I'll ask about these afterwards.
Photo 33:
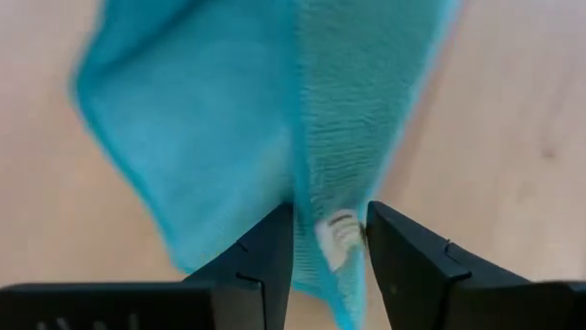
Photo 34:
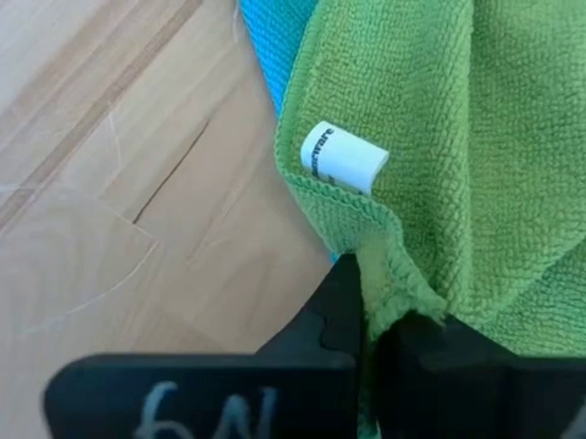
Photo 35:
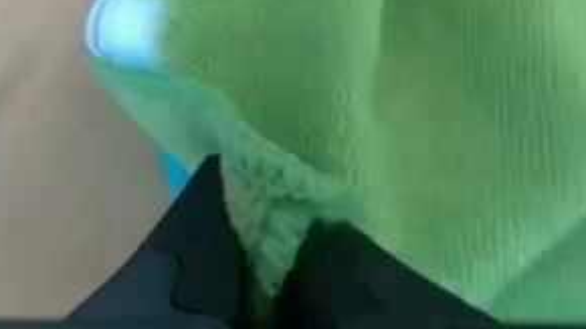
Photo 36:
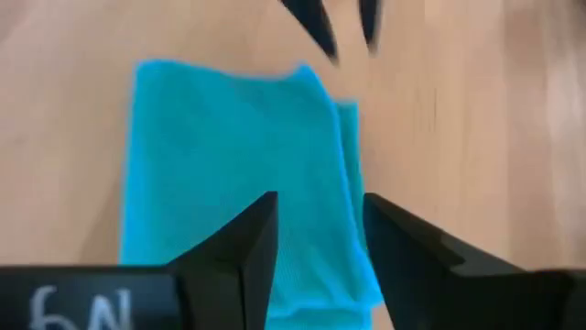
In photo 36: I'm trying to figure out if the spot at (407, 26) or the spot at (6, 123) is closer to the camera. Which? the spot at (6, 123)
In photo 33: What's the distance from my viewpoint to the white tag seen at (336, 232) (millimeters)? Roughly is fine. 122 mm
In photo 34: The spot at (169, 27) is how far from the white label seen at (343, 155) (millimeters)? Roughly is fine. 71 mm
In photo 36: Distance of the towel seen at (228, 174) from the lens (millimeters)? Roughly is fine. 188 mm
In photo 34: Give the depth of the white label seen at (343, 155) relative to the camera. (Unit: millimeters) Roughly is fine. 109 mm
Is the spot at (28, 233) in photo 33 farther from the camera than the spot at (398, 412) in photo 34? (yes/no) yes
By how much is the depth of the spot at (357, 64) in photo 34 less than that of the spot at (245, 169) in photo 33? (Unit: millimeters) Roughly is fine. 25 mm
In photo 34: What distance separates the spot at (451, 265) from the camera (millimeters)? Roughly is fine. 102 mm
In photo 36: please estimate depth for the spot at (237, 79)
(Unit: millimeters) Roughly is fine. 212 mm
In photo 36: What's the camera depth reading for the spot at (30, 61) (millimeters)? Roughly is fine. 183 mm
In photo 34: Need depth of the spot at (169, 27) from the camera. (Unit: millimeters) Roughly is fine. 128 mm
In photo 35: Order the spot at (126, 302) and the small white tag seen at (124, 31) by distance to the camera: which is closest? the spot at (126, 302)
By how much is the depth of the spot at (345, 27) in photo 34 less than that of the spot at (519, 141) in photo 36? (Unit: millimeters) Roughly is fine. 164 mm
